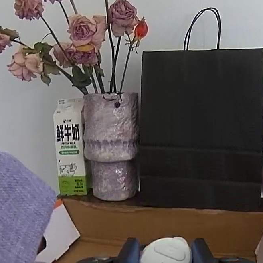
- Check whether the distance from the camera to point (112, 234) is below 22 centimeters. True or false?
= false
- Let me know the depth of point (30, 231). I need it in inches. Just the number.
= 7.7
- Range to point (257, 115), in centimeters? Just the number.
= 52.8
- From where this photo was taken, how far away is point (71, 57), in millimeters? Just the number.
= 567
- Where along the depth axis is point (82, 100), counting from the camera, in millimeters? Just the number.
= 730
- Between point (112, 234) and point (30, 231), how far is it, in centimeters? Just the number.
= 27.8
